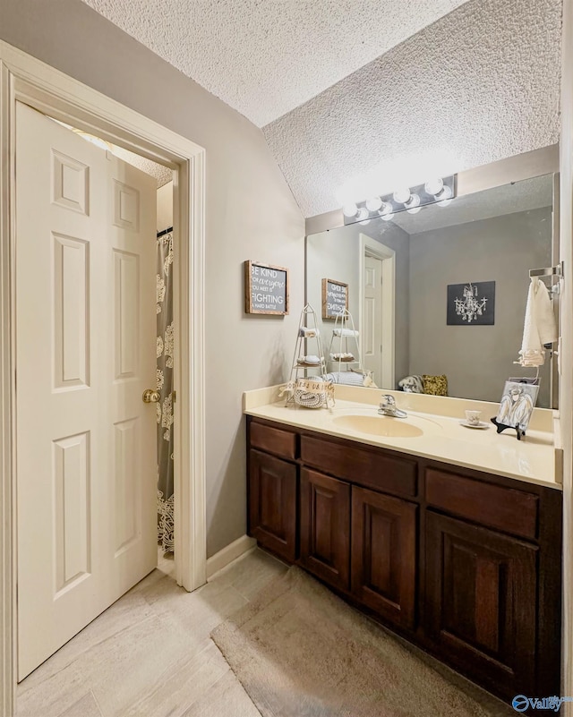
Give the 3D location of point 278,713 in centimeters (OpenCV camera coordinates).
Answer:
(-3, 117, 104)

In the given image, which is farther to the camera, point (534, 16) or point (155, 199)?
point (155, 199)

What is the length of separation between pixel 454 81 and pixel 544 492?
1648 millimetres

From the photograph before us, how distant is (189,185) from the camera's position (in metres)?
1.47

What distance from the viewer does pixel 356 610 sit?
1.43m

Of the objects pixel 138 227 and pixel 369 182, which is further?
pixel 369 182

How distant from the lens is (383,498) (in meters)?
1.27

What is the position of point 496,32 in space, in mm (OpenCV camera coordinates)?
(794, -1233, 1195)

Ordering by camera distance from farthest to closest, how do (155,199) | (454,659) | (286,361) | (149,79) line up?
(286,361)
(155,199)
(149,79)
(454,659)

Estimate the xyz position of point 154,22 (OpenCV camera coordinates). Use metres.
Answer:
(-0.51, -1.29, 1.22)

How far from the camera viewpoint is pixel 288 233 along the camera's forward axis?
2.05 metres

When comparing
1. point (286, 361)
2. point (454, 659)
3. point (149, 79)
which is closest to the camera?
point (454, 659)

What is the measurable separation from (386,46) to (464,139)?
529mm

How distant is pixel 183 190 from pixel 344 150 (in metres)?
0.95

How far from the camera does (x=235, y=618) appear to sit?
1.39 metres

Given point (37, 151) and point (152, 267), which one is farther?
point (152, 267)

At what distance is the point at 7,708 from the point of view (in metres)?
0.97

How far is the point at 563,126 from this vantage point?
1057mm

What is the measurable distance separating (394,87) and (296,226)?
87 cm

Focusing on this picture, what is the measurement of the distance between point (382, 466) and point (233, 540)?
103cm

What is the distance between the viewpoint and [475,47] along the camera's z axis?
1250 millimetres

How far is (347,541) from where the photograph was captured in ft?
4.56

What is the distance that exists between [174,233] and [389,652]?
6.63 feet
